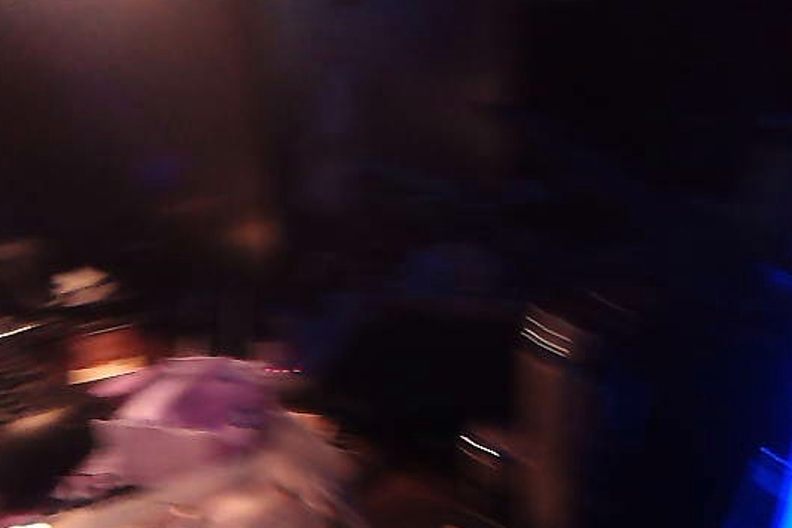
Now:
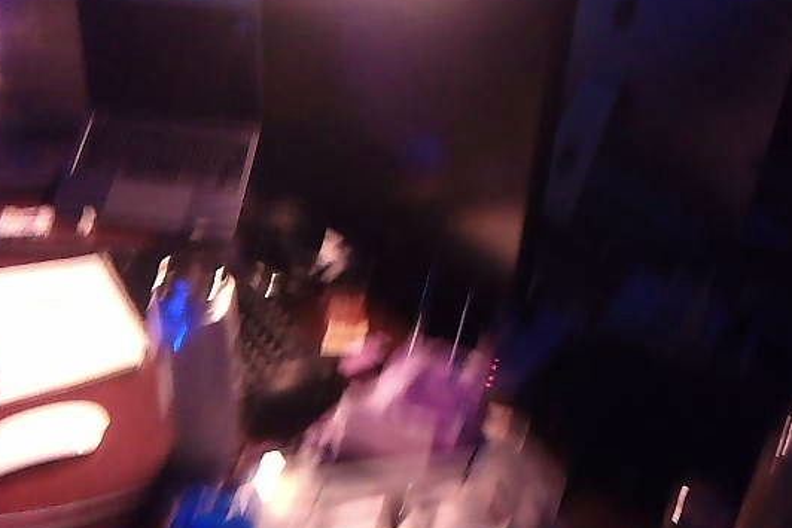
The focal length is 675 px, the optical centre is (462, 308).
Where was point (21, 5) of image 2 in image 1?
out of view
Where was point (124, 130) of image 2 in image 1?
out of view
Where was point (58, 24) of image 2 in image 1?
out of view
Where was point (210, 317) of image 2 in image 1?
out of view
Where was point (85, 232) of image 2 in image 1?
out of view
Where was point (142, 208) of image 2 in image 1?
out of view
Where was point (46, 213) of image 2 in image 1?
out of view
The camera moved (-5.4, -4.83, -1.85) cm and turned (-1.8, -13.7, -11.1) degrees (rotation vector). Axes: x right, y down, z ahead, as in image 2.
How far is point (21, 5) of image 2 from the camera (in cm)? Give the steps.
Same point in image 1: out of view, so can't triangulate
Depth by eye ≈ 124.7 cm
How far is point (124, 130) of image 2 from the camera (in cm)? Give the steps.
Same point in image 1: out of view, so can't triangulate
Depth by eye ≈ 117.4 cm
